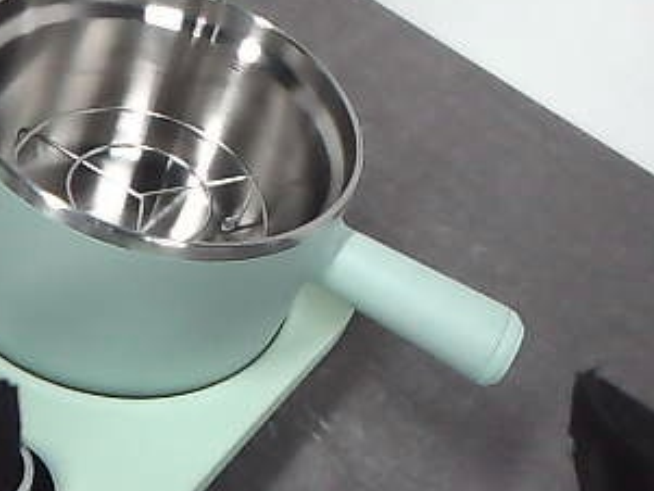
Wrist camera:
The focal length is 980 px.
Roughly how far is the spot at x=198, y=94 from the small steamer seen at x=144, y=200 in the actual scene? Give it in mm. Just the number.
Answer:
55
Need the farther of the spot at x=396, y=7 and the small steamer seen at x=144, y=200 from the camera.
Answer:
spot at x=396, y=7
Which of the spot at x=448, y=418 or the spot at x=5, y=409 is the shorter distance from the camera?
Answer:
spot at x=5, y=409
How much deeper does the spot at x=650, y=122 sit in the image than the spot at x=198, y=94? Give it in mm. Just the number.
Answer:
298
how far apart the spot at x=650, y=122 and the spot at x=270, y=155
Give it in mm. Just the number.
Answer:
404
does the spot at x=270, y=155 sit closer to the lens than the spot at x=474, y=389 does
Answer:
yes
How far is the spot at x=396, y=7 located from the spot at x=448, y=418? Give it in mm. Just the number.
Answer:
382
